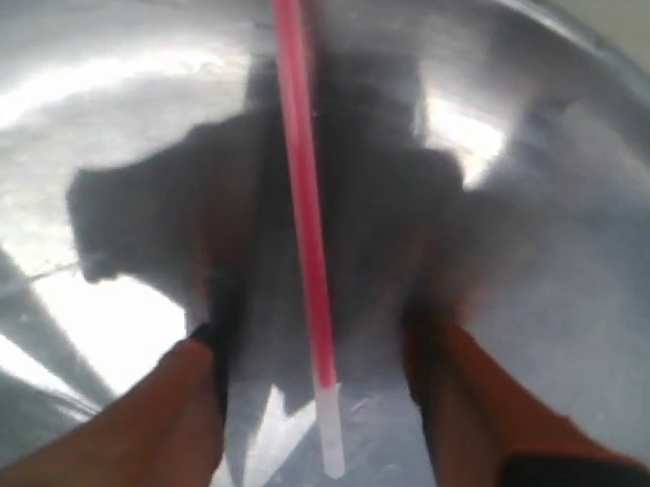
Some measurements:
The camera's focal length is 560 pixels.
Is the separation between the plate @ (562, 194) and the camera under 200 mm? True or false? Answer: true
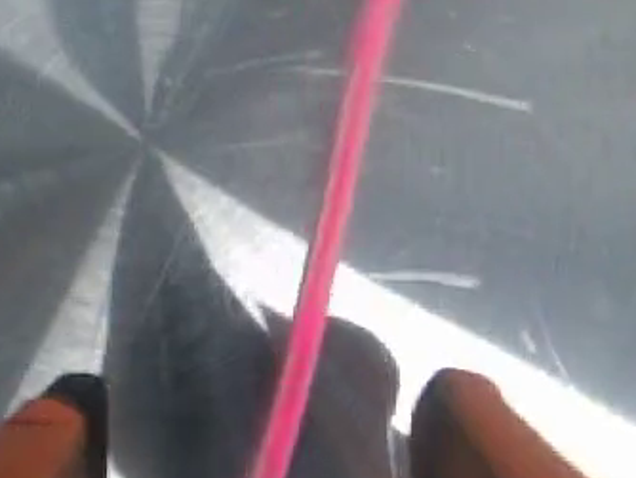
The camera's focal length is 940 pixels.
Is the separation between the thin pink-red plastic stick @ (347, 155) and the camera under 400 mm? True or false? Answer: true
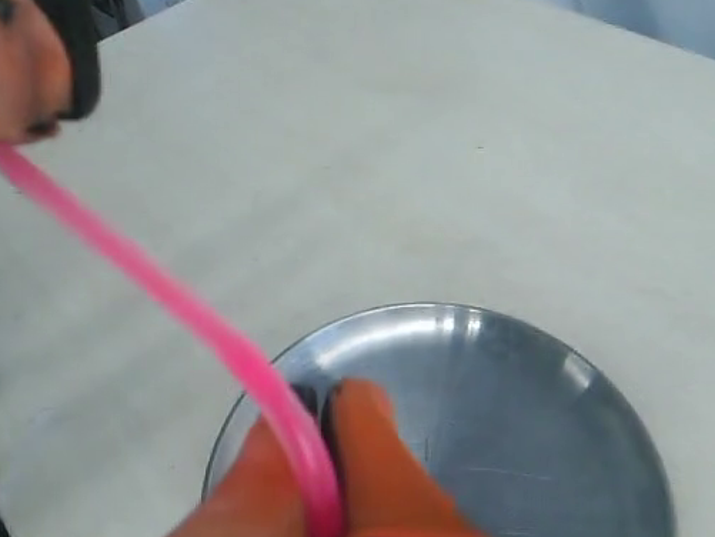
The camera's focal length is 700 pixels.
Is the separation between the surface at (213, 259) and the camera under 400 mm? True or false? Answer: false
